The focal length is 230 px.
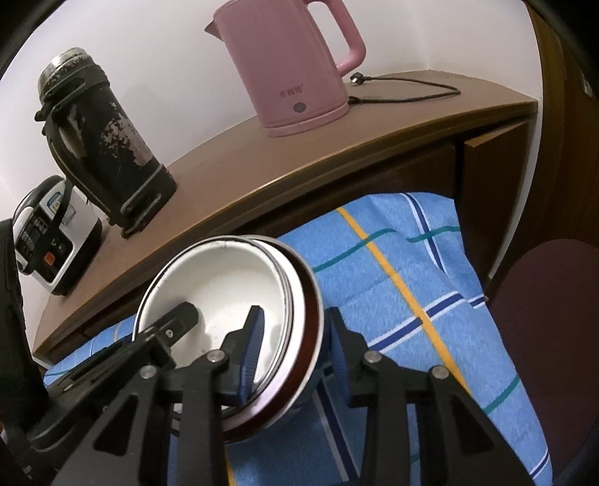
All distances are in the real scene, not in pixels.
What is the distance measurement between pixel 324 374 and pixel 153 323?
11.6cm

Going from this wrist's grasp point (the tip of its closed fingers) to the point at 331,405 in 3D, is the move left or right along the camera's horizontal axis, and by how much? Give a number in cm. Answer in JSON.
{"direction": "right", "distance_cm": 2.3}

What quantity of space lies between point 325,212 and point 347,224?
5.1 cm

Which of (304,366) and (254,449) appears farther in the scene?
(254,449)

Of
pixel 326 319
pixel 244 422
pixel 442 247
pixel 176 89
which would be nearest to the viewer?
pixel 244 422

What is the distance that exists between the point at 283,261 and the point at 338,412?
0.10 meters

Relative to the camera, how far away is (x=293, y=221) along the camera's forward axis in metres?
0.24

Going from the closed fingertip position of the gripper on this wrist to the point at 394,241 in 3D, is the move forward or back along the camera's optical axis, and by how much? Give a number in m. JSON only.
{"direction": "forward", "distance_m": 0.042}

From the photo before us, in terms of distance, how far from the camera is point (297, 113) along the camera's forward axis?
0.26 metres

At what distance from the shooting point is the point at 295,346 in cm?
8.8

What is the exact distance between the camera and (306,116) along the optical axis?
10.28 inches

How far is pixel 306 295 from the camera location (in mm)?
102

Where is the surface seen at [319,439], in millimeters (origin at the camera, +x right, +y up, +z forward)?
(16, -110, 105)

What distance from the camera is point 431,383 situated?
0.06m

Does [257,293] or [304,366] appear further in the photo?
[257,293]

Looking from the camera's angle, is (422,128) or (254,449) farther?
(422,128)

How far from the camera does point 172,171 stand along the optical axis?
436mm

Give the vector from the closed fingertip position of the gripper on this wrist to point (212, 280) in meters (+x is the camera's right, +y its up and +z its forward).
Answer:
(-0.056, 0.020, 0.022)

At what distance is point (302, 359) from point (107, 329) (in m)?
0.33

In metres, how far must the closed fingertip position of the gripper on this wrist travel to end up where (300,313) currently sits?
0.04

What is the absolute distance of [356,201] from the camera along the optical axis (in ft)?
0.73

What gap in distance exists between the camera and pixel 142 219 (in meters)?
0.27

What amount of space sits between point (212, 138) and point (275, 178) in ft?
1.29

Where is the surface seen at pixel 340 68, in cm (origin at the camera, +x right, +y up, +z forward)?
(6.9, 27.2, 24.4)

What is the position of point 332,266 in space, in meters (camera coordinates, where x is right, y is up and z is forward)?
(0.032, -0.008, 0.181)

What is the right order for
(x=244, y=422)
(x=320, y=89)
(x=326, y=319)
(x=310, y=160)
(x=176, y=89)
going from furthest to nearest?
(x=176, y=89)
(x=320, y=89)
(x=310, y=160)
(x=326, y=319)
(x=244, y=422)

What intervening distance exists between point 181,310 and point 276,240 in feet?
0.27
